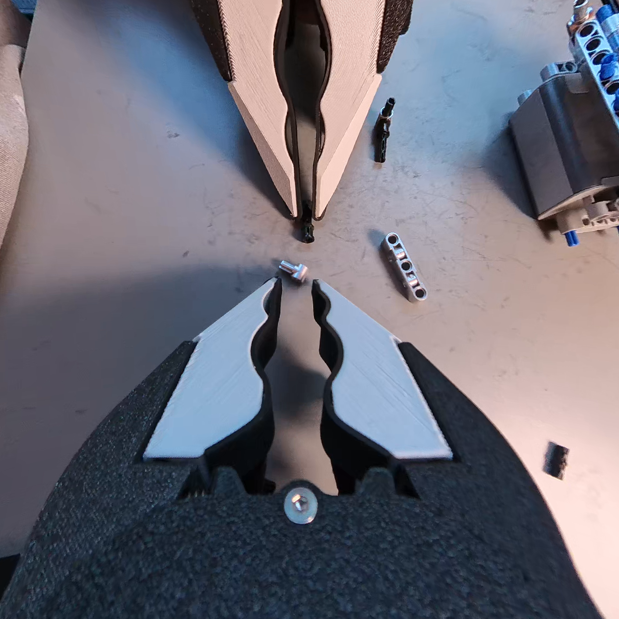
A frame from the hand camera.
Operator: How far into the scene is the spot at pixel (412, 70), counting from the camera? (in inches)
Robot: about 7.5in
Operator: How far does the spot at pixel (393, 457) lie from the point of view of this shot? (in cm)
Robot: about 6.3cm
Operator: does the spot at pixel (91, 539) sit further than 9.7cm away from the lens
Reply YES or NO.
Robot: NO
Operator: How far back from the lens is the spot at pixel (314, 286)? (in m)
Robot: about 0.138m
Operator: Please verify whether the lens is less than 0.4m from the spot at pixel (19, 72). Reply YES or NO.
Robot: YES
